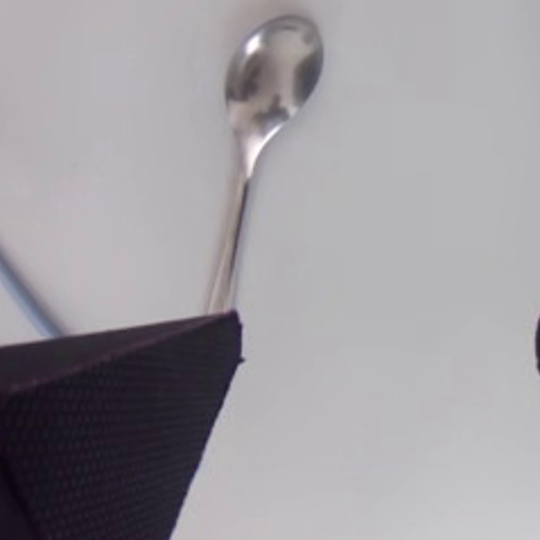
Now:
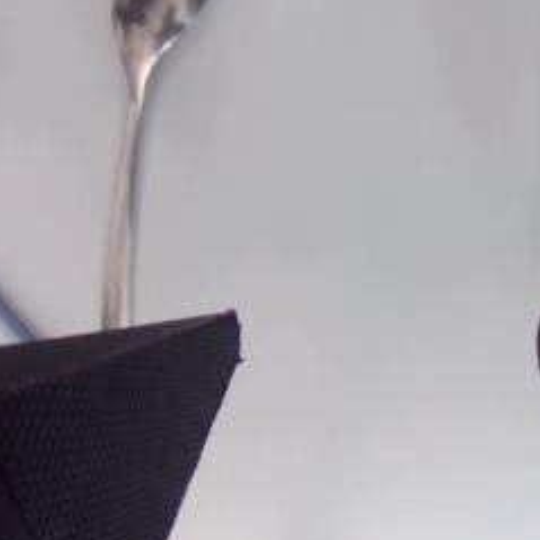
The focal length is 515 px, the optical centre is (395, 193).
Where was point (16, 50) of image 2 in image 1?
[117, 119]
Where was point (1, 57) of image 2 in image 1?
[99, 124]
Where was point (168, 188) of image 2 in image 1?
[272, 249]
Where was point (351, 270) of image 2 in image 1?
[436, 318]
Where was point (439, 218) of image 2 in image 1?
[510, 271]
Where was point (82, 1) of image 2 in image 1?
[187, 79]
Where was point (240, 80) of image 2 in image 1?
[341, 156]
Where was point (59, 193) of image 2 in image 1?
[159, 252]
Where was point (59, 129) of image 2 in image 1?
[162, 194]
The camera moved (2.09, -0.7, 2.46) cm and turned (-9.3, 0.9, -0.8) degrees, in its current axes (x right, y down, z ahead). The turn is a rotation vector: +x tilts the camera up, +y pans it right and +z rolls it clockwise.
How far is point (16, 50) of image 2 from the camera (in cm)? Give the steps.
Match in image 1: (117, 119)
Lens distortion: too large to triangulate
Depth ≈ 12.4 cm
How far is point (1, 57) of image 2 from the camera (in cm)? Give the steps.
Match in image 1: (99, 124)
Lens distortion: too large to triangulate
Depth ≈ 12.5 cm
